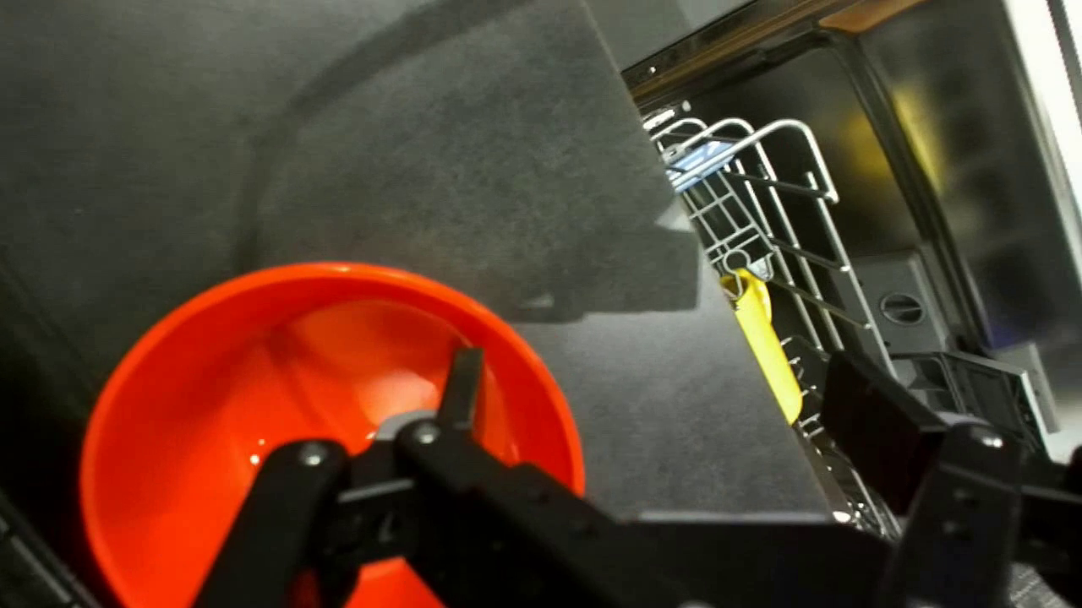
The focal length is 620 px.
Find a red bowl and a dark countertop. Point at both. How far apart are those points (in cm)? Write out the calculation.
Red bowl: pixel (204, 397), depth ≈ 20.0 cm
Dark countertop: pixel (541, 212), depth ≈ 20.7 cm
Offset across the image ≈ 12.5 cm
Depth offset = 20.7 − 20.0 = 0.7 cm
Distance = √(offset across the image² + depth offset²) = √(12.5² + 0.7²) = 12.5 cm
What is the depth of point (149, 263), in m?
0.198
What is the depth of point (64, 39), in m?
0.182
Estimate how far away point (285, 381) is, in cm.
21.0
